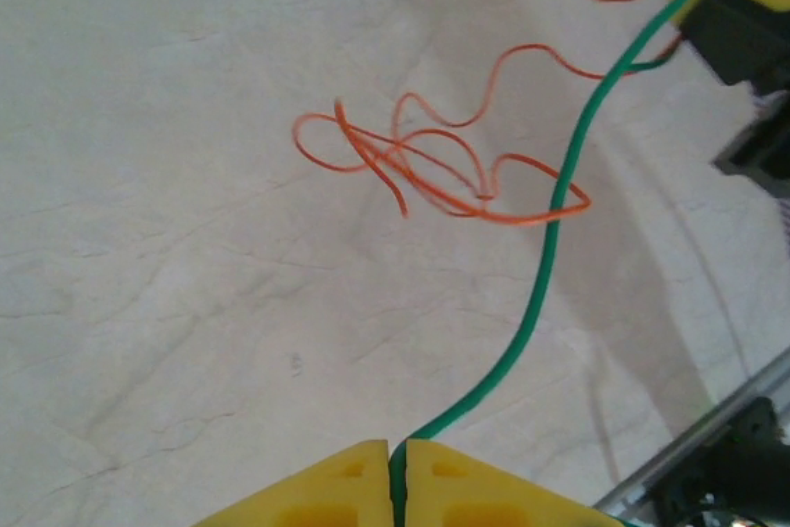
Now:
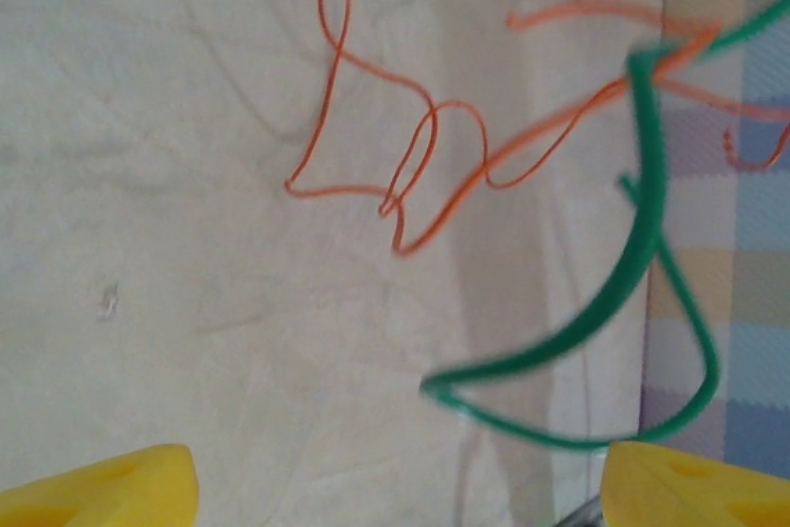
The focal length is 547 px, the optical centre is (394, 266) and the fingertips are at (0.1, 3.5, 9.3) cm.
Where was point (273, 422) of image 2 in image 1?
[422, 400]
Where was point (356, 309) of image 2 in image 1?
[455, 304]
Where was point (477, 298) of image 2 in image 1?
[560, 252]
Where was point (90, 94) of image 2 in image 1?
[243, 254]
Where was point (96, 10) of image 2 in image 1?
[227, 206]
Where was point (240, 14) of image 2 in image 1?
[301, 156]
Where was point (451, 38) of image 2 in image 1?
[459, 64]
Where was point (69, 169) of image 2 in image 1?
[249, 301]
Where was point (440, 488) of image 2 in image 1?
[575, 408]
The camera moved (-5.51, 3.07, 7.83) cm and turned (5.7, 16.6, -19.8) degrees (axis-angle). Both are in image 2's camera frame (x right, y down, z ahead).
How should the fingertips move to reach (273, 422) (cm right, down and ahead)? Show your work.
Same point in image 1: (422, 400)
Lens distortion: small
Corrected for the turn = (422, 400) rotated by (-5.7, -16.6, 19.8) degrees = (201, 439)
Disparity in x = 201 - 273 = -72 px
Pixels from centre = 201 - 394 = -193 px
Depth = (focal length · move right - pixels from centre · move ahead) / disparity = (547 · (-5.51) - (-193) · 7.83) / (-72) = (-3013.97 - (-1511.19)) / (-72) = -1502.78 / (-72) = 20.9 cm
Right of the camera = (x - centre x) · depth / focal length = (273 - 394) · 20.9 / 547 = -4.6 cm
Down from the camera = (y - centre y) · depth / focal length = (422 - 266) · 20.9 / 547 = 6.0 cm
From the fingertips = (right, down, depth) - fingertips = (-4.6, 6.0, 20.9) - (0.1, 3.5, 9.3) = (-4.7, 2.5, 11.6) cm
If I closed now, would that point be between the fingertips? no
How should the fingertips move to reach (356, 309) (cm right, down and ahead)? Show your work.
Same point in image 1: (455, 304)
Lens distortion: small
Corrected for the turn = (455, 304) rotated by (-5.7, -16.6, 19.8) degrees = (271, 351)
Disparity in x = 271 - 356 = -85 px
Pixels from centre = 271 - 394 = -123 px
Depth = (focal length · move right - pixels from centre · move ahead) / disparity = (547 · (-5.51) - (-123) · 7.83) / (-85) = (-3013.97 - (-963.09)) / (-85) = -2050.88 / (-85) = 24.1 cm
Right of the camera = (x - centre x) · depth / focal length = (356 - 394) · 24.1 / 547 = -1.7 cm
Down from the camera = (y - centre y) · depth / focal length = (309 - 266) · 24.1 / 547 = 1.9 cm
From the fingertips = (right, down, depth) - fingertips = (-1.7, 1.9, 24.1) - (0.1, 3.5, 9.3) = (-1.8, -1.6, 14.8) cm
If I closed now, would that point be between the fingertips? no
